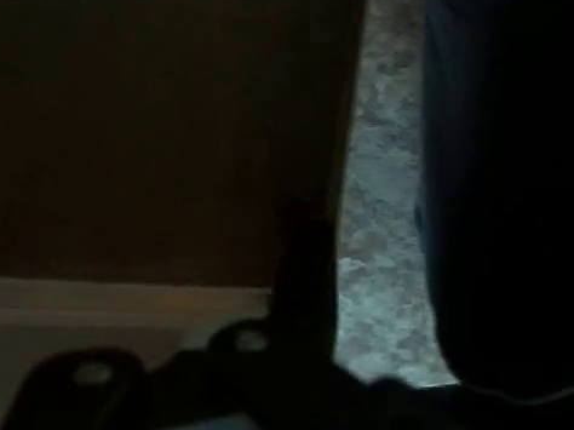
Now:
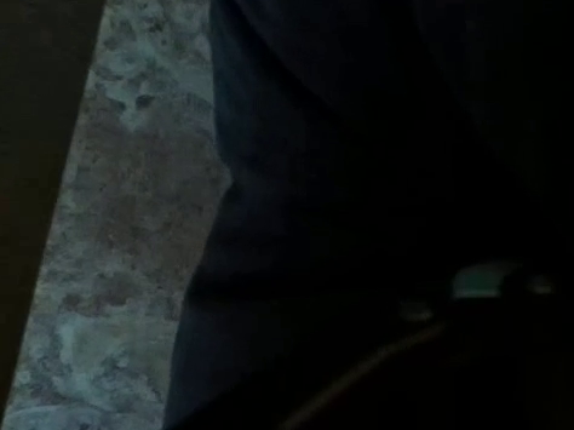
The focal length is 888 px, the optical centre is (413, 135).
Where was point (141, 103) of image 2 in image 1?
out of view
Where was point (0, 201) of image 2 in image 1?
[220, 2]
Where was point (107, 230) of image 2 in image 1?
[396, 25]
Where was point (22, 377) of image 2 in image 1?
[358, 112]
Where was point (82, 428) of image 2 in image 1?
[393, 137]
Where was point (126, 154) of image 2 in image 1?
out of view
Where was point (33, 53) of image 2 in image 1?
out of view
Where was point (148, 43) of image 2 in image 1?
out of view
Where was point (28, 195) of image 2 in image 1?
out of view
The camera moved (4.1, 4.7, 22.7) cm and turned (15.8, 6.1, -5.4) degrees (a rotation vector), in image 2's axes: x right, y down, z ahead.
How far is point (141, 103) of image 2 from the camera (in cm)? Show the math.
Same point in image 1: out of view, so can't triangulate
Depth by eye ≈ 32.6 cm
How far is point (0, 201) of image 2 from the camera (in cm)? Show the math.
Same point in image 1: (220, 2)
Lens distortion: small
Corrected for the turn = (220, 2) rotated by (-15.8, -6.1, 5.4) degrees = (121, 225)
Shift in x = 121 − 0 = 121 px
Pixels from centre = 121 − 413 = -292 px
Depth = (focal length × move right − pixels from centre × move ahead) / shift = (888 × 4.1 − (-292) × 22.7) / 121 = (3640.8 − (-6628.4)) / 121 = 10269.2 / 121 = 84.9 cm
